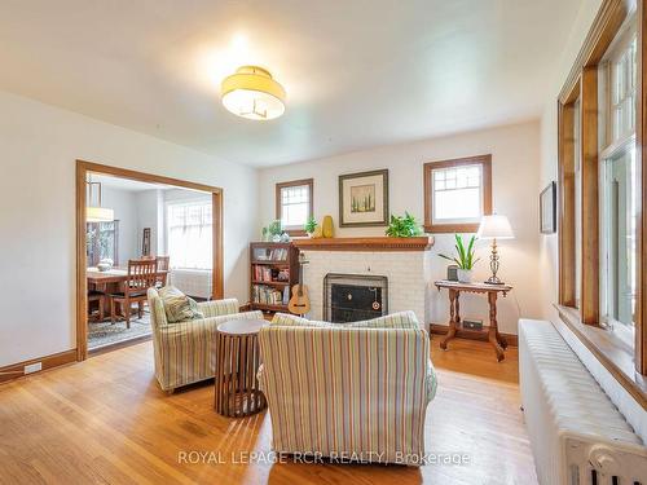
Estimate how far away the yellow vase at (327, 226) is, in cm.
468.4
